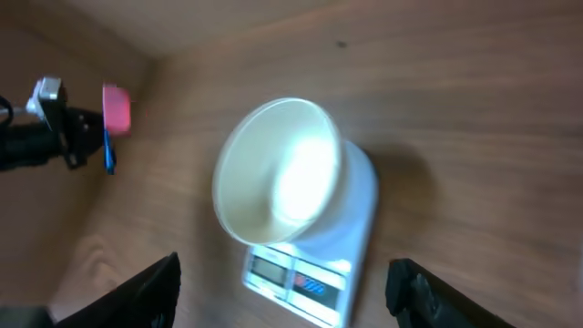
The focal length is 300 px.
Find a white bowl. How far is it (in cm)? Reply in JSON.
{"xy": [280, 158], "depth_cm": 39.7}
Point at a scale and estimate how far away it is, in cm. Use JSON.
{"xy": [302, 273], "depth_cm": 35.0}
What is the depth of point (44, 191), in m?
0.787
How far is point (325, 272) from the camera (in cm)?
33.1
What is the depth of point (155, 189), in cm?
67.1
